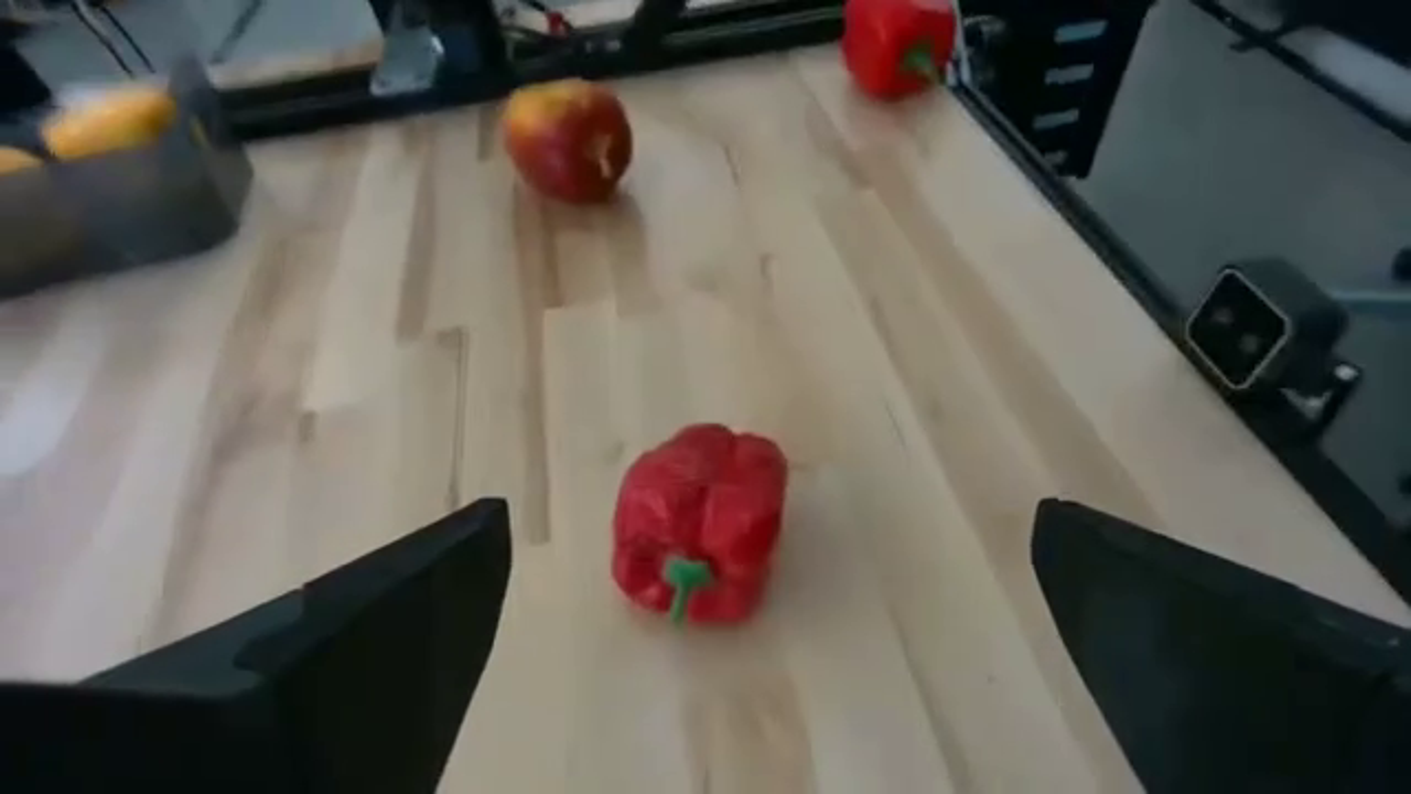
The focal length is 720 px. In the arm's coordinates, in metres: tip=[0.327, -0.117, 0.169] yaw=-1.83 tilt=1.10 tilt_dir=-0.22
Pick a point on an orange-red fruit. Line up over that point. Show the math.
Orange-red fruit: pixel (567, 140)
Spot straight below the gripper: below the image
Offset right in the image ≈ -0.108 m
Offset up in the image ≈ 0.356 m
Image right, in the arm's axes = (cos(yaw), sin(yaw)) = (cos(-1.83), sin(-1.83)) = (-0.256, -0.967)
Image up, in the arm's axes = (-sin(yaw), cos(yaw)) = (0.967, -0.256)
Move = offset right · image right + offset up · image up = -0.108 · (-0.256, -0.967) + 0.356 · (0.967, -0.256) = (0.372, 0.013) m
New position = tip + move = (0.327, -0.117) + (0.372, 0.013) = (0.699, -0.104) m
Length of the move = √(0.372² + 0.013²) = 0.372 m
Already lined up (within 0.02 m)? 0.372 ≥ 0.02, so no
